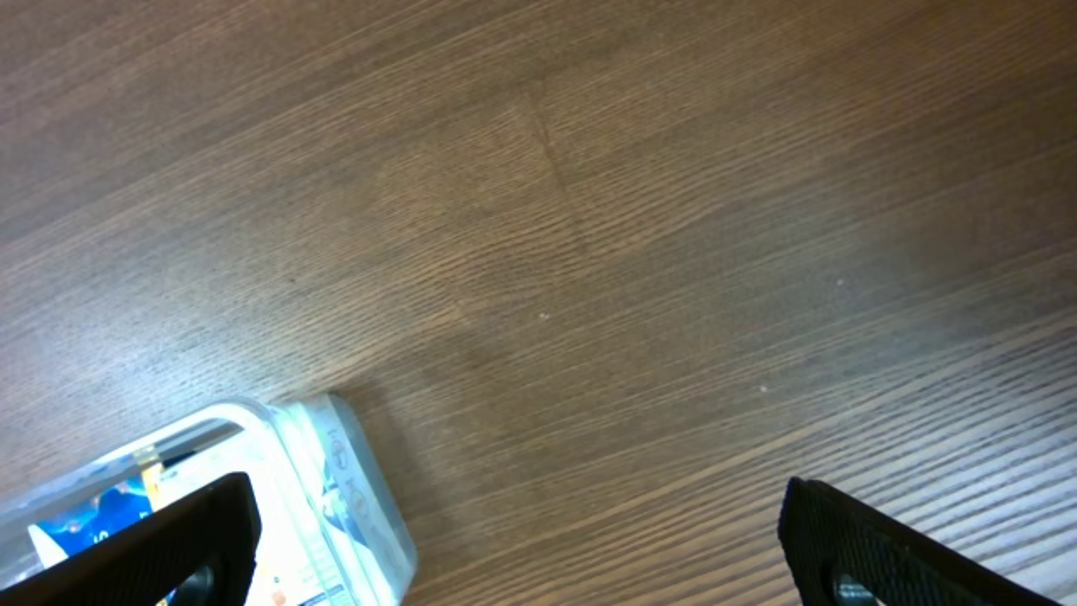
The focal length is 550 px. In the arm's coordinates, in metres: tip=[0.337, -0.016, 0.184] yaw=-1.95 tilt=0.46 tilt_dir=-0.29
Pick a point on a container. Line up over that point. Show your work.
Container: at (334, 554)
Going straight down, the gripper lands at: (551, 378)
Error right in the picture ≈ -0.098 m
Error up in the picture ≈ -0.078 m
Picture right, in the arm's axes = (cos(yaw), sin(yaw)) = (cos(-1.95), sin(-1.95)) = (-0.370, -0.929)
Picture up, in the arm's axes = (-sin(yaw), cos(yaw)) = (0.929, -0.370)
Move = error right × picture right + error up × picture up = -0.098 × (-0.370, -0.929) + (-0.078) × (0.929, -0.370) = (-0.036, 0.120) m
New position = tip + move = (0.337, -0.016) + (-0.036, 0.120) = (0.301, 0.104) m
Length of the move = √((-0.036)² + 0.120²) = 0.125 m
Lined up to begin with (within 0.02 m)? 0.125 ≥ 0.02, so no
